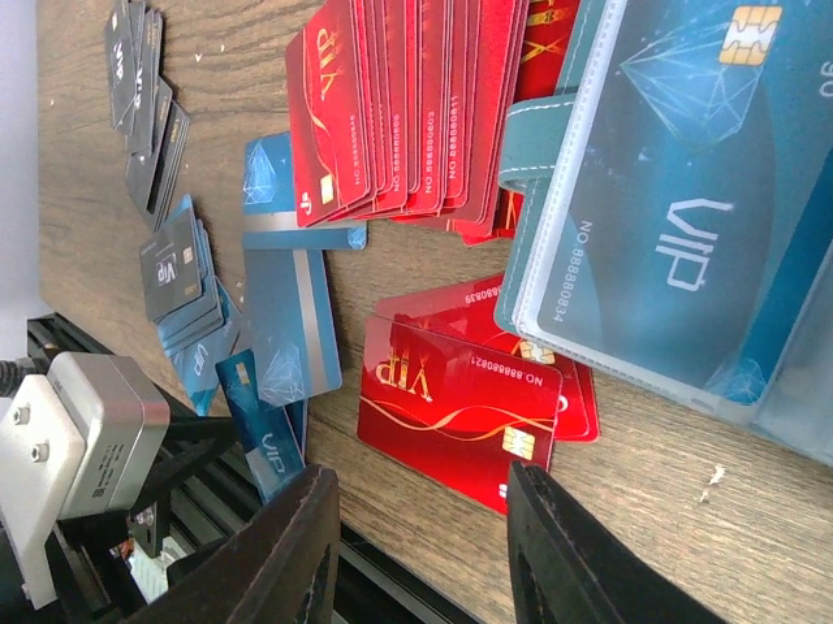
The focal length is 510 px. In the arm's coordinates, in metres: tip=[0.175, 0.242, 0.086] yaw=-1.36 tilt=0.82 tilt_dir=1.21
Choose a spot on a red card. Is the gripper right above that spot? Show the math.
Red card: at (456, 408)
Where the gripper would land: (587, 423)
Gap right in the image ≈ -0.047 m
Gap up in the image ≈ -0.002 m
Image right, in the arm's axes = (cos(yaw), sin(yaw)) = (cos(-1.36), sin(-1.36)) = (0.209, -0.978)
Image up, in the arm's axes = (-sin(yaw), cos(yaw)) = (0.978, 0.209)
Move = gap right * image right + gap up * image up = -0.047 * (0.209, -0.978) + (-0.002) * (0.978, 0.209) = (-0.012, 0.046) m
Target = tip + move = (0.175, 0.242) + (-0.012, 0.046) = (0.163, 0.288) m
Length of the move = sqrt((-0.012)^2 + 0.046^2) = 0.048 m
Lined up (within 0.02 m)? 0.048 >= 0.02, so no
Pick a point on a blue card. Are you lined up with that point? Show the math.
Blue card: at (288, 315)
Where the gripper would land: (587, 423)
Gap right in the image ≈ -0.136 m
Gap up in the image ≈ 0.028 m
Image right, in the arm's axes = (cos(yaw), sin(yaw)) = (cos(-1.36), sin(-1.36)) = (0.209, -0.978)
Image up, in the arm's axes = (-sin(yaw), cos(yaw)) = (0.978, 0.209)
Move = gap right * image right + gap up * image up = -0.136 * (0.209, -0.978) + 0.028 * (0.978, 0.209) = (-0.001, 0.139) m
Target = tip + move = (0.175, 0.242) + (-0.001, 0.139) = (0.174, 0.381) m
Length of the move = sqrt((-0.001)^2 + 0.139^2) = 0.139 m
Lined up (within 0.02 m)? 0.139 >= 0.02, so no
